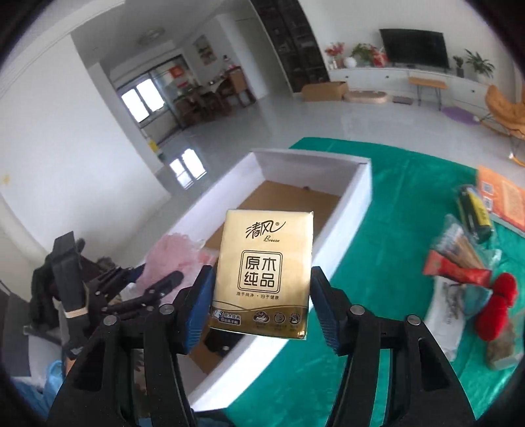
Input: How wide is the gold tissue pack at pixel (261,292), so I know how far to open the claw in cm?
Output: For the gold tissue pack at pixel (261,292), the width is 5.1 centimeters.
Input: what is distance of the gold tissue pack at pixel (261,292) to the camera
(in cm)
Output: The camera sees the gold tissue pack at pixel (261,292) at a depth of 10.1 centimeters.
